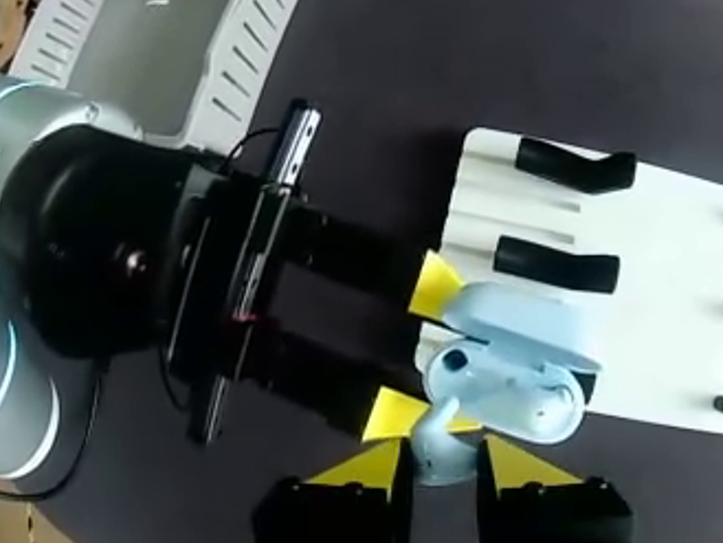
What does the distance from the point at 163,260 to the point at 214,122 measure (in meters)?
0.188

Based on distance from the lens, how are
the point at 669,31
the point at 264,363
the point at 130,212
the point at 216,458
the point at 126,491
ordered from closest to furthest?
1. the point at 130,212
2. the point at 264,363
3. the point at 669,31
4. the point at 216,458
5. the point at 126,491

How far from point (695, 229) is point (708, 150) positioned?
0.198 feet

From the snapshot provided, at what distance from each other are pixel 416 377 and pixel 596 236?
14.2 centimetres

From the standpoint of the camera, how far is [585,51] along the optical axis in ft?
0.882

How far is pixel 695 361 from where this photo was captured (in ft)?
0.740

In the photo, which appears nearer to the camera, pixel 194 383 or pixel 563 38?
pixel 194 383

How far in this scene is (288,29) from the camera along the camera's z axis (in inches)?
13.58

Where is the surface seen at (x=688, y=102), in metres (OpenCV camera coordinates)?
(0.216, -0.119, 0.243)

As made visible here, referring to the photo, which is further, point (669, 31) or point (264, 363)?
point (669, 31)

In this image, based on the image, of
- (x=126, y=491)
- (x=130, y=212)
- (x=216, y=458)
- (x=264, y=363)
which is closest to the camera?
(x=130, y=212)

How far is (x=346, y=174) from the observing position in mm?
315

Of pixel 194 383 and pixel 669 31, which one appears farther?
pixel 669 31

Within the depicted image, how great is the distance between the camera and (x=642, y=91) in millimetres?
254

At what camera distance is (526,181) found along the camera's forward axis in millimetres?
268

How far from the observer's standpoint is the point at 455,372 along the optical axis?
12.1 centimetres

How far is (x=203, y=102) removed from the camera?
0.907 feet

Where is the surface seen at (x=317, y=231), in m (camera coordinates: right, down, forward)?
(-0.015, -0.013, 0.158)

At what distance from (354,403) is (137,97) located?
1.292ft

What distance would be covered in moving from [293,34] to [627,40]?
25.7 cm

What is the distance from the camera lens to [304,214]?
16.1 cm

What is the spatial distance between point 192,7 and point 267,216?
1.198 feet

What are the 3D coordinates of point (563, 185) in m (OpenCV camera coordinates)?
(0.118, -0.052, 0.253)
